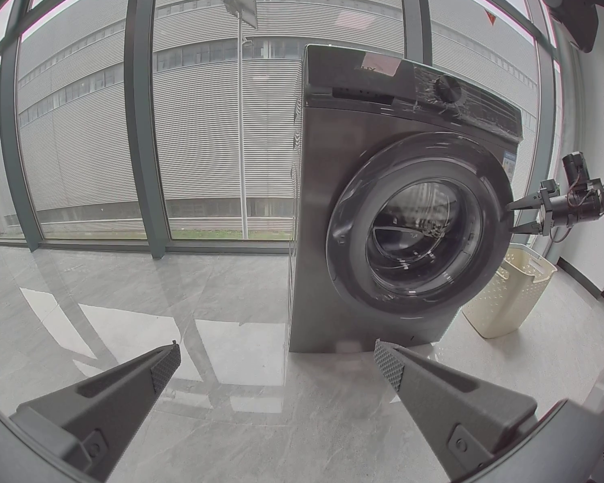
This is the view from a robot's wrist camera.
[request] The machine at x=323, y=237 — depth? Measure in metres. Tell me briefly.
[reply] Roughly 0.464 meters.
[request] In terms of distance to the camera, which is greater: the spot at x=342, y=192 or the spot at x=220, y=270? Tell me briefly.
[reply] The spot at x=220, y=270 sits farther back.
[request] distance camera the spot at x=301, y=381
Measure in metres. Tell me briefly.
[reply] 0.580 meters.
